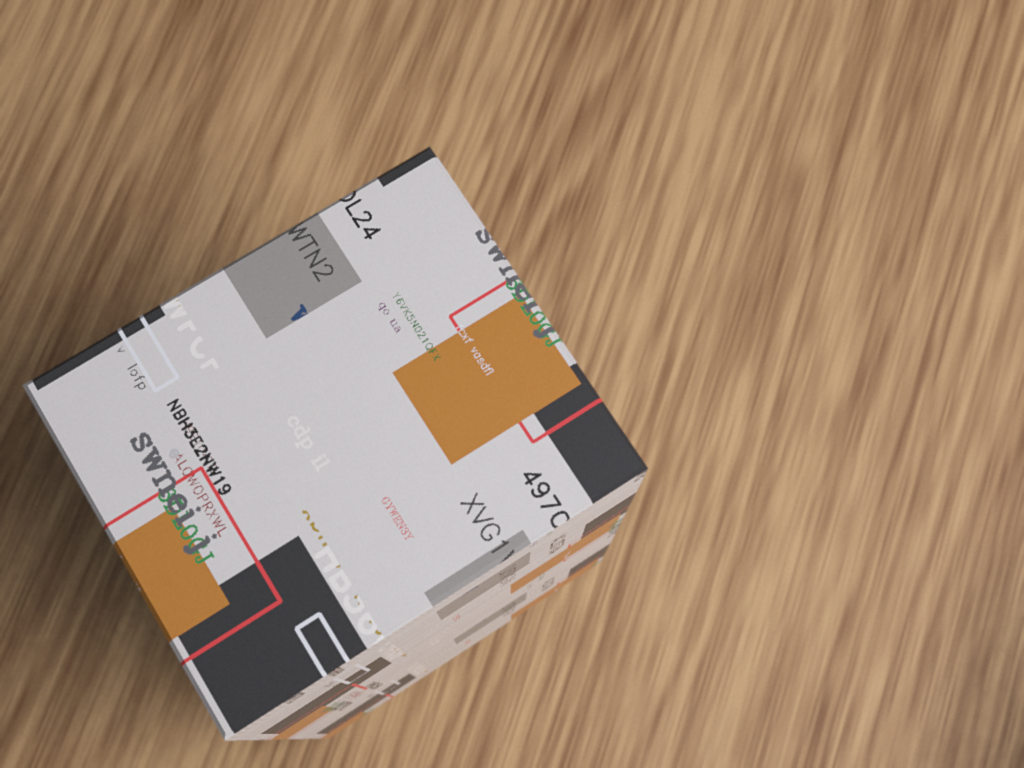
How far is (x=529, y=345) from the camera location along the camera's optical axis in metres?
0.227

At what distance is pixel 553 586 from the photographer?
0.323 metres

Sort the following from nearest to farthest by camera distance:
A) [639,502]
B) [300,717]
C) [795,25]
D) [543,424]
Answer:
[543,424] < [300,717] < [639,502] < [795,25]

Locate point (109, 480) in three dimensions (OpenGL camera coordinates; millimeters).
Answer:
(-66, -16, -221)

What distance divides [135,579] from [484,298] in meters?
0.073

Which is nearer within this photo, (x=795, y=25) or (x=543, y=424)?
(x=543, y=424)

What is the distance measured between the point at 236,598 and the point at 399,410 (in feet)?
0.131

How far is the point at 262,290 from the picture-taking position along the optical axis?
9.02 inches

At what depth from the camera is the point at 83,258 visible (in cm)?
36.4

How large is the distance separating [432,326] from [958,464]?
18.0 cm

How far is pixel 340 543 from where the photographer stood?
218 mm

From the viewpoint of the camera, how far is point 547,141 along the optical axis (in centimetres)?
37.2

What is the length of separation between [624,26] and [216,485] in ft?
0.704

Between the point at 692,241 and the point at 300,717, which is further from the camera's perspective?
the point at 692,241

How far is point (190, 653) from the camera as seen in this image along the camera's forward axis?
21.4cm

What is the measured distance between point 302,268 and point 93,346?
0.122 feet

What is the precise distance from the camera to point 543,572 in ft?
0.906

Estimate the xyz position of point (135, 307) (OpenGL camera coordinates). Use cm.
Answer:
(-10.1, 2.0, -36.0)

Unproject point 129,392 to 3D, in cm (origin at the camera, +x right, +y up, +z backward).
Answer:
(-6.4, -0.1, -22.5)

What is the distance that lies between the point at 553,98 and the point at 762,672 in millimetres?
165

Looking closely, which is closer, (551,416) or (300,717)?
(551,416)

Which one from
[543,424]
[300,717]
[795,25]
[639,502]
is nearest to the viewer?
[543,424]

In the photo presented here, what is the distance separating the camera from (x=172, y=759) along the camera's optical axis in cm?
33.1
